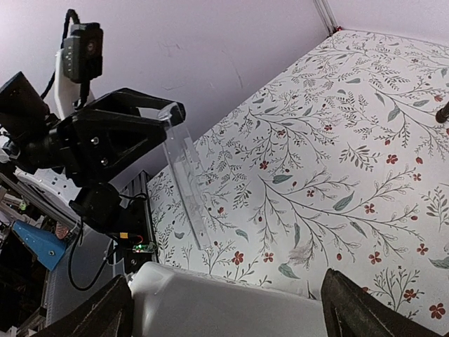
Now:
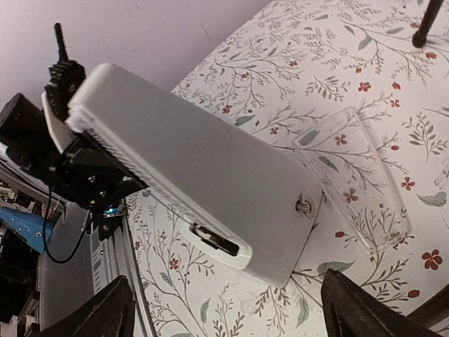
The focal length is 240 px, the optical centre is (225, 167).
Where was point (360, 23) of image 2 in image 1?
[389, 92]
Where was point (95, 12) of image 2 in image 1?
[136, 46]
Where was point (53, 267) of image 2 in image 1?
[64, 284]
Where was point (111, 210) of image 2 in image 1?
[140, 246]
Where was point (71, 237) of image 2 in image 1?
[90, 263]
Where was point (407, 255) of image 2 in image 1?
[417, 307]
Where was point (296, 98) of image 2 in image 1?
[331, 164]
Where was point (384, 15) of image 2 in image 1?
[412, 85]
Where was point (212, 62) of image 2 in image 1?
[246, 112]
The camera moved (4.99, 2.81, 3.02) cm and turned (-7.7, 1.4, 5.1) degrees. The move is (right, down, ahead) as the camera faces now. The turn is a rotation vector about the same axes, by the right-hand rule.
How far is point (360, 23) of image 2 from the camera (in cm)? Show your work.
Same point in image 1: (389, 92)
Lens distortion: too large to triangulate
Estimated depth ≈ 28.6 cm
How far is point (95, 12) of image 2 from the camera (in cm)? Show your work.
Same point in image 1: (136, 46)
Lens distortion: too large to triangulate
Estimated depth ≈ 42.2 cm
